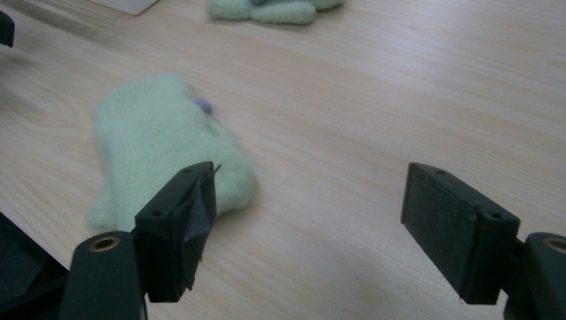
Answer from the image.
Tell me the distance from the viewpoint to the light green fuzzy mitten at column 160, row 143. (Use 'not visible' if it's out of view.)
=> 14.6 centimeters
